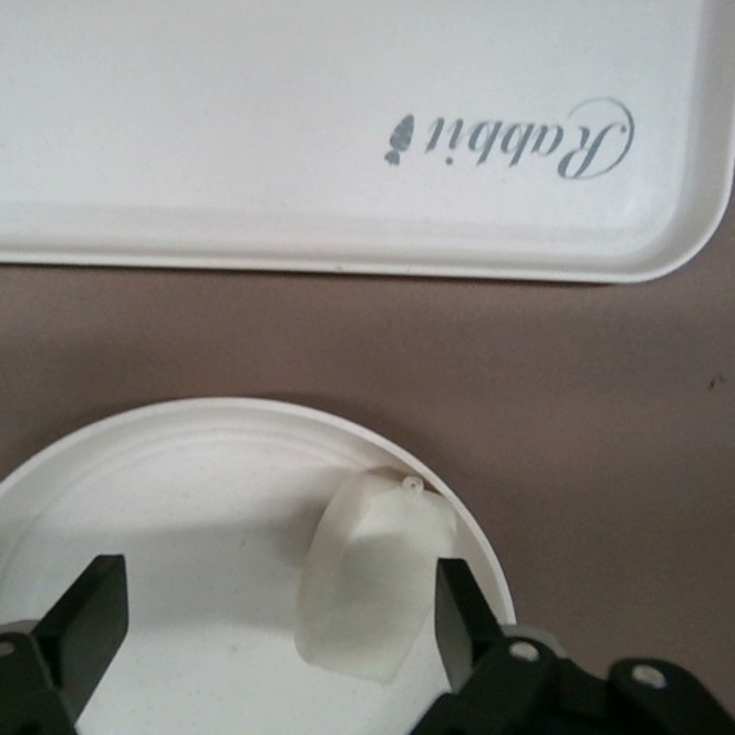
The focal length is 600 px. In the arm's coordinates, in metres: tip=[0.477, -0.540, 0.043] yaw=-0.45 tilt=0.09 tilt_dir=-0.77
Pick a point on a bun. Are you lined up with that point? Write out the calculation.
Bun: pixel (369, 576)
Where the gripper would land: (277, 535)
Gap right in the picture ≈ 0.025 m
Gap up in the picture ≈ 0.003 m
Picture right, in the arm's axes = (cos(yaw), sin(yaw)) = (cos(-0.45), sin(-0.45)) = (0.900, -0.435)
Picture up, in the arm's axes = (-sin(yaw), cos(yaw)) = (0.435, 0.900)
Move = gap right × picture right + gap up × picture up = 0.025 × (0.900, -0.435) + 0.003 × (0.435, 0.900) = (0.024, -0.008) m
Goal = tip + move = (0.477, -0.540) + (0.024, -0.008) = (0.501, -0.548) m
Length of the move = √(0.024² + (-0.008)²) = 0.025 m
Lined up (within 0.02 m)? 0.025 ≥ 0.02, so no
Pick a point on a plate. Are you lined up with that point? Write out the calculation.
Plate: pixel (192, 507)
Where the gripper would land: (277, 535)
Gap right in the picture ≈ -0.029 m
Gap up in the picture ≈ 0.012 m
Picture right, in the arm's axes = (cos(yaw), sin(yaw)) = (cos(-0.45), sin(-0.45)) = (0.900, -0.435)
Picture up, in the arm's axes = (-sin(yaw), cos(yaw)) = (0.435, 0.900)
Move = gap right × picture right + gap up × picture up = -0.029 × (0.900, -0.435) + 0.012 × (0.435, 0.900) = (-0.021, 0.023) m
Goal = tip + move = (0.477, -0.540) + (-0.021, 0.023) = (0.456, -0.517) m
Length of the move = √((-0.021)² + 0.023²) = 0.031 m
Lined up (within 0.02 m)? 0.031 ≥ 0.02, so no
